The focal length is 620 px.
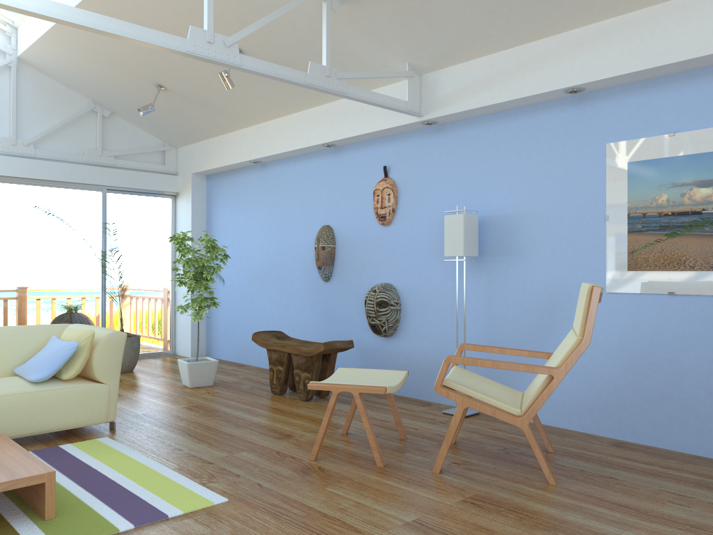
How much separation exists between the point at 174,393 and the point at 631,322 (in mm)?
3625

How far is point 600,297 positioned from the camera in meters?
3.10

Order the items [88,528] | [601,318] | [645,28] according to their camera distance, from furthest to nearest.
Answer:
1. [601,318]
2. [645,28]
3. [88,528]

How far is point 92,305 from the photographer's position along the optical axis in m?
6.94

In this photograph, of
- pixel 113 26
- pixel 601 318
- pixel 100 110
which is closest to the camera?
pixel 113 26

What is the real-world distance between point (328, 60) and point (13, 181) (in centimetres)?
408

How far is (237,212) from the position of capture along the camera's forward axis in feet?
23.0

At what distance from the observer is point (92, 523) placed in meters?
2.51

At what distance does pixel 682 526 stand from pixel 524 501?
2.07ft

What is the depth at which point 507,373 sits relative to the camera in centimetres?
441

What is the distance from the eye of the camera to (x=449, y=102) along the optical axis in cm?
456

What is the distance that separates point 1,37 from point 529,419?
639 cm

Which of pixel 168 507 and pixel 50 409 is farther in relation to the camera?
pixel 50 409

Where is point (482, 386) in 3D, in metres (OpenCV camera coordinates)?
(0.71, 0.67, 3.48)

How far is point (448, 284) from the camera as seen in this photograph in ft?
15.8

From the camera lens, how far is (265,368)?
21.6 ft

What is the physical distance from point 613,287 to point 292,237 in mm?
3331

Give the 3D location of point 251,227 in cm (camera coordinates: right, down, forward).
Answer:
(-115, -44, 679)

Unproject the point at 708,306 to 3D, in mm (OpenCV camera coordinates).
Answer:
(1977, 221, 3468)

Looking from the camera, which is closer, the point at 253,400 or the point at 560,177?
the point at 560,177

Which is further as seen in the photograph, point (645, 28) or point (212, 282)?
point (212, 282)

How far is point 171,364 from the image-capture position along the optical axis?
683 centimetres

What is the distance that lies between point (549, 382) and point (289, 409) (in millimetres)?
2190
